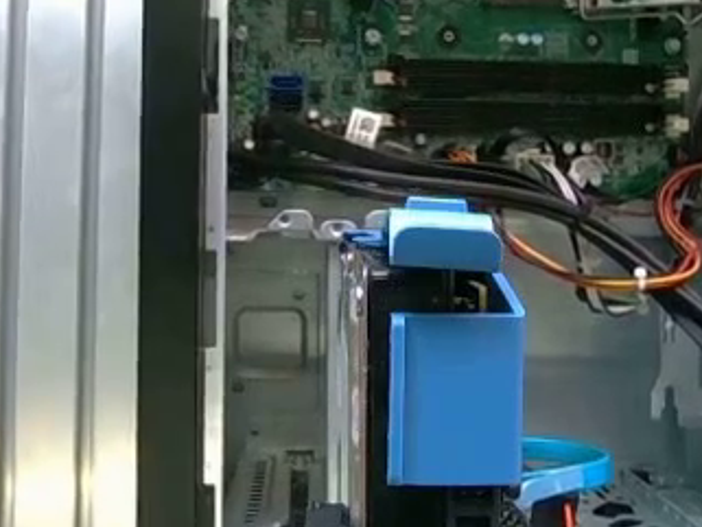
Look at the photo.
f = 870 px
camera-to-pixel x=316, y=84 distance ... 43.0 cm.
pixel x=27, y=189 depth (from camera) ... 44.1 cm.
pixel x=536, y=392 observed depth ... 46.3 cm.
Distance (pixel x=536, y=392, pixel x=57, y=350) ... 24.9 cm.
